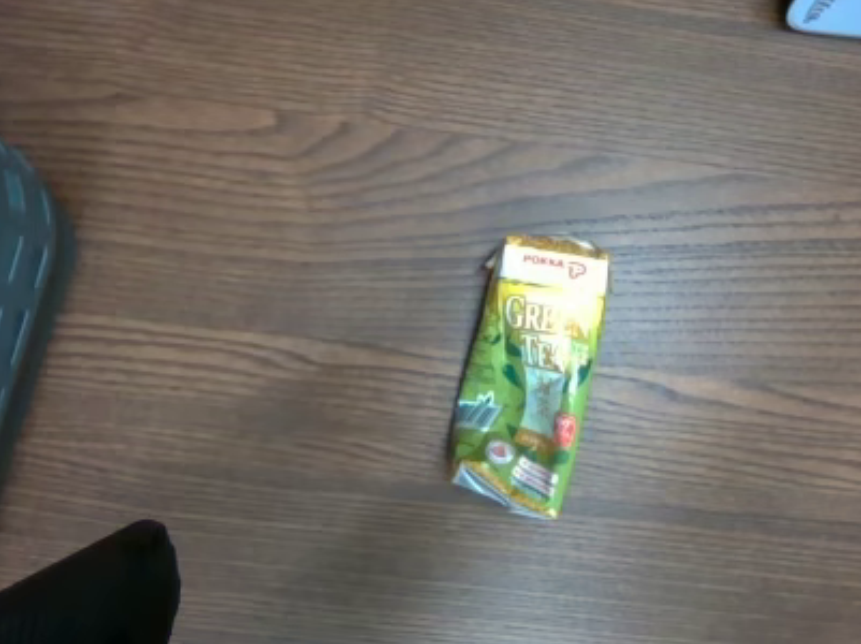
Projected onto the approach axis, the distance from the fingertips to the packet seen at (531, 366) comes to 0.223 m.
